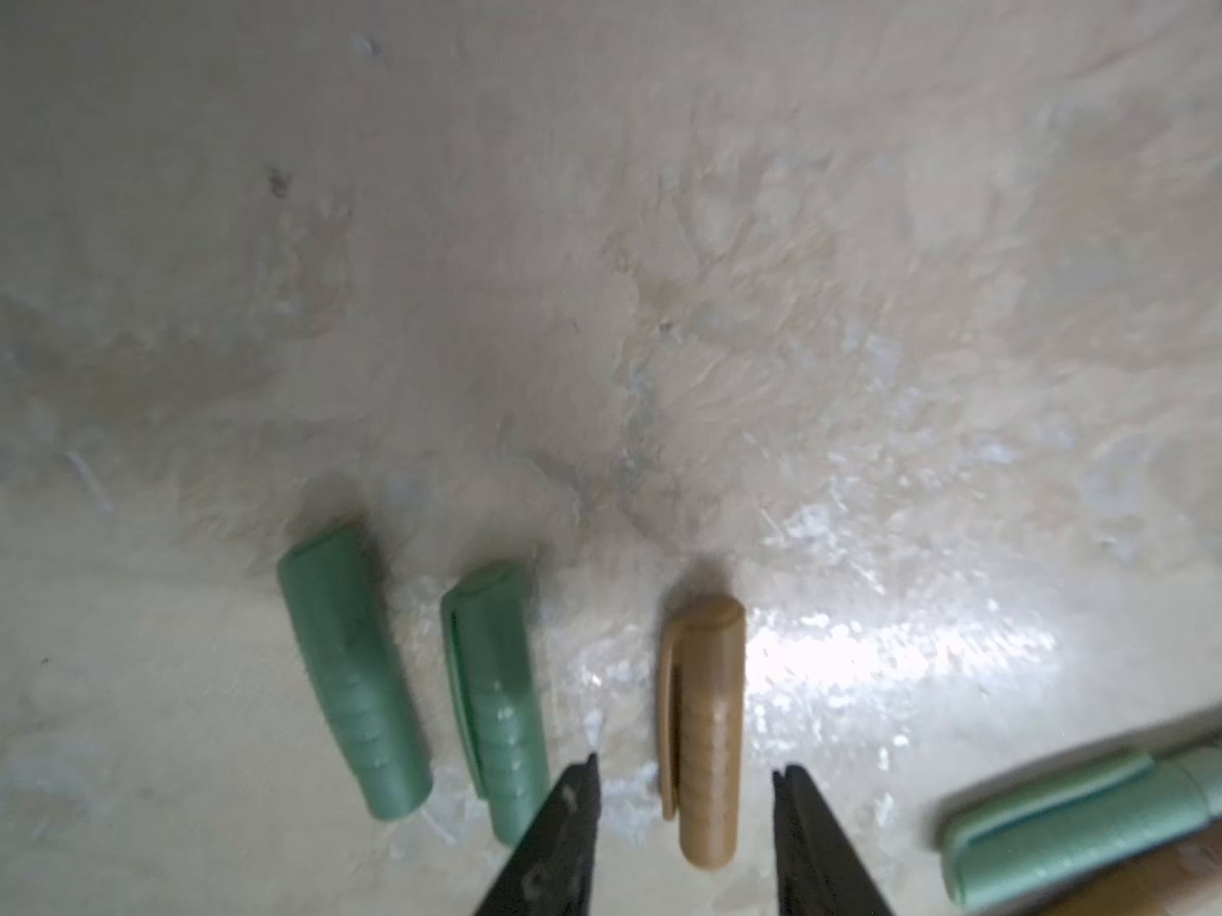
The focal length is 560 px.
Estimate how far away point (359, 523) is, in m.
0.11
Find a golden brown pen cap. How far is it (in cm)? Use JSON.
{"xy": [703, 637], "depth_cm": 10.7}
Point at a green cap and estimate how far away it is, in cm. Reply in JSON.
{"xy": [324, 578], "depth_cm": 9.9}
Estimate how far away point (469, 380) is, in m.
0.10
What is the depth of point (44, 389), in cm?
9.8
